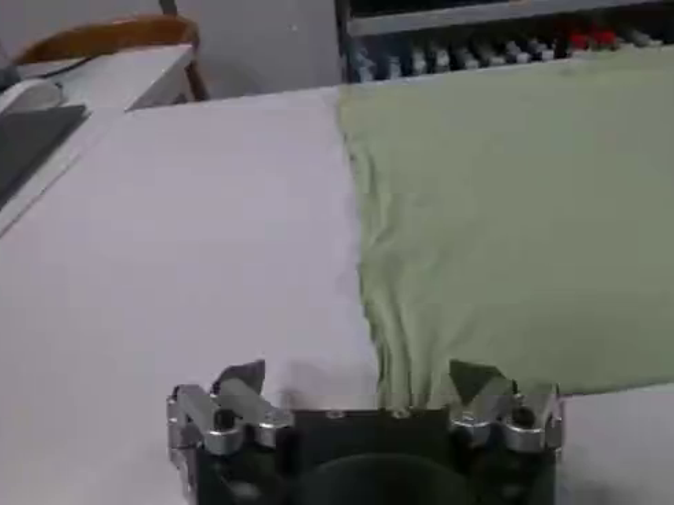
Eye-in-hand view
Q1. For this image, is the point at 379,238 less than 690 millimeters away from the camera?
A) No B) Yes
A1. B)

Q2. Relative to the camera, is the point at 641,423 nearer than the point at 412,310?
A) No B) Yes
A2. B)

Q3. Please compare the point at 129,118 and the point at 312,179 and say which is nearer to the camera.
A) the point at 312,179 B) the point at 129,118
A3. A)

